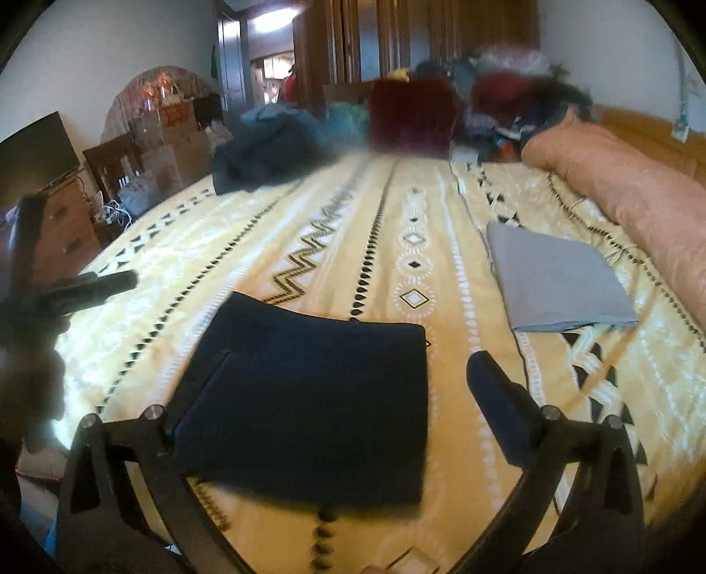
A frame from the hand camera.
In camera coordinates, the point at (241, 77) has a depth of 208.0 centimeters.
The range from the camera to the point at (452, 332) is 39.1 centimeters.
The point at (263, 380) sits 29.7 centimeters from the camera.
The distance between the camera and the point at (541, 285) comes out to 43.0 centimeters.
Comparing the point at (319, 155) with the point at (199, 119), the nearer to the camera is the point at (319, 155).
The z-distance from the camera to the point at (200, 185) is 102.0 centimeters.
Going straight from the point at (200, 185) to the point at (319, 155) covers 54.4 centimeters.
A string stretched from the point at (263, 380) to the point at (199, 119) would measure 239.3 centimeters.
